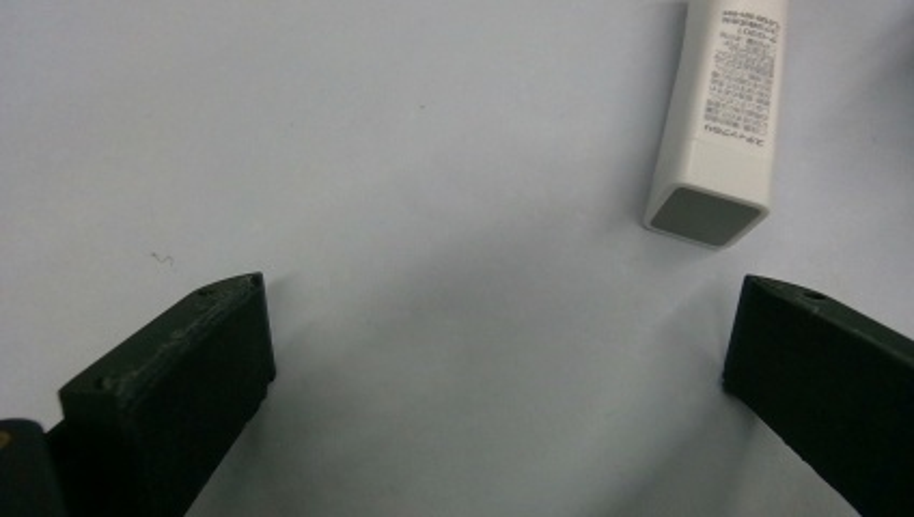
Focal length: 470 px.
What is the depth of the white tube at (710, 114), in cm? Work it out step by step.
Actual size ≈ 2.3 cm
Edge pixels: (669, 106), (774, 128)
Size in the image = √((774 − 669)² + (128 − 106)²) = 107 px
Depth = focal length × actual size / size in the image = 470 × 2.3 / 107 = 10.1 cm
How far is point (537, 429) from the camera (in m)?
0.10
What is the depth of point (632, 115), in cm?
13.0
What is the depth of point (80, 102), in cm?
13.5
